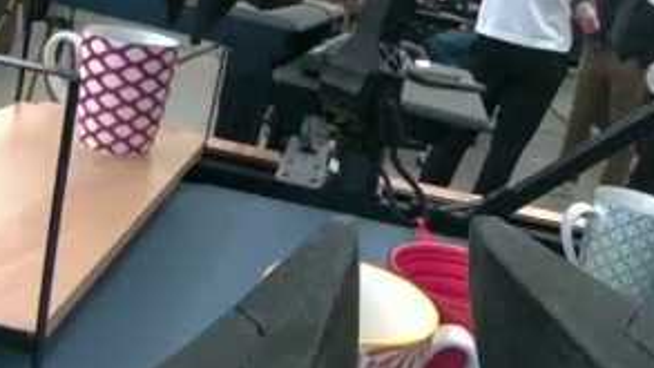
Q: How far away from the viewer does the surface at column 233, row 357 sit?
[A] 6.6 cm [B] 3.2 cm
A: [A] 6.6 cm
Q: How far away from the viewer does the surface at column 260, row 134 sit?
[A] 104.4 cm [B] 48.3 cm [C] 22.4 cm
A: [A] 104.4 cm
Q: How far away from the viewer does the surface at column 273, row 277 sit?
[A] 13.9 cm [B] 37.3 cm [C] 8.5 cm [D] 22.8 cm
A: [C] 8.5 cm
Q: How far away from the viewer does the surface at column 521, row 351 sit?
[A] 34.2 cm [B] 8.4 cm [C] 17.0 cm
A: [B] 8.4 cm
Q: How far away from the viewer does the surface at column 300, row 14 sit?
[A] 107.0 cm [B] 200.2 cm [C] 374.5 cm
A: [A] 107.0 cm
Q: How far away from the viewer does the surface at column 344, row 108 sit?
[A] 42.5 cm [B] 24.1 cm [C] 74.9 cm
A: [C] 74.9 cm
